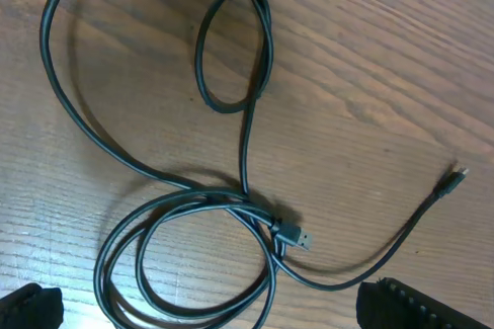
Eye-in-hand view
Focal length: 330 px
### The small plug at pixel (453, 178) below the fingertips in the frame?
no

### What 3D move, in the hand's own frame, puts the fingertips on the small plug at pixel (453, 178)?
right 216 millimetres, down 51 millimetres and forward 190 millimetres

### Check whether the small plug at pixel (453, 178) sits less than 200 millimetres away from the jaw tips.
no

